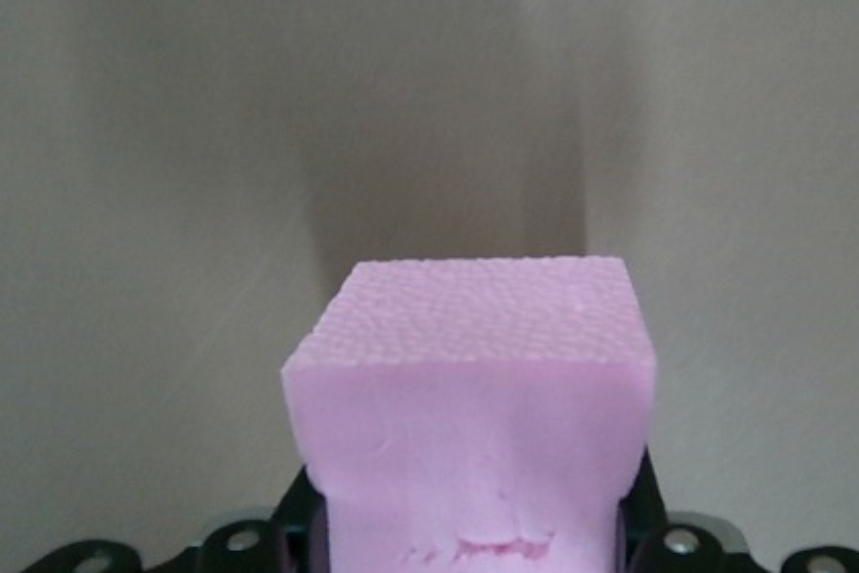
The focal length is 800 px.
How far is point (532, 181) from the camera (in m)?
0.210
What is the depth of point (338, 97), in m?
0.205
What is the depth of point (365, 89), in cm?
20.5
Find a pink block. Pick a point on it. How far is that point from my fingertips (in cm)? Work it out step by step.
Where the fingertips would meet: pixel (482, 501), depth ≈ 16.4 cm
Pink block: pixel (469, 398), depth ≈ 12.0 cm
Ahead = object depth - fingertip depth = 12.0 - 16.4 = -4.4 cm
Right of the fingertips ≈ 0.1 cm
Down from the fingertips ≈ -3.2 cm
Total distance = √(ahead² + right² + down²) = √((-4.4)² + 0.1² + (-3.2)²) = 5.4 cm
